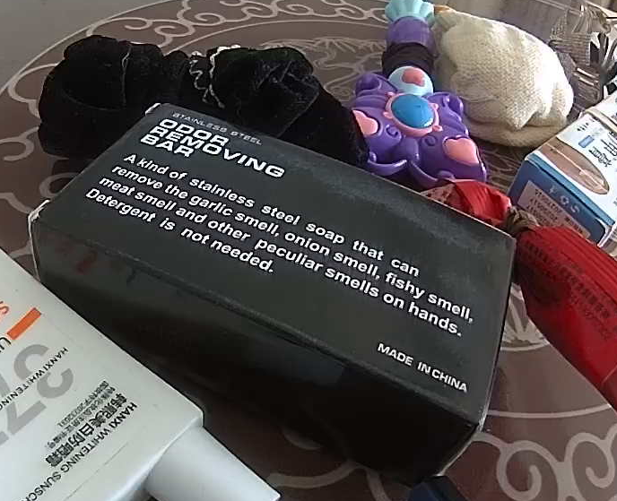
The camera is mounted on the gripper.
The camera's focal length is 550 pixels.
<question>The black soap box at (274, 285) vs the spot at (185, 97), which is nearer the lens? Reply in plain English.</question>
<answer>The black soap box is nearer the lens.</answer>
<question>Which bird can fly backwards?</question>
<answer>The hummingbird</answer>
<question>Which lies at a shorter distance from the camera: the cream pouch at (499, 79) or the white sunscreen bottle at (14, 401)? Reply in plain English.</question>
<answer>Should be the white sunscreen bottle.</answer>
<question>Need depth of point (13, 428) from the camera. Reply in plain English.</question>
<answer>Its depth is about 3.6 inches.</answer>
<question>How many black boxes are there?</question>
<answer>Just one</answer>
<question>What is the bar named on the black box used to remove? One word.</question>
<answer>Odor</answer>
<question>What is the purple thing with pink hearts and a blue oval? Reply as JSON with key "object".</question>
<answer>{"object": "toy"}</answer>
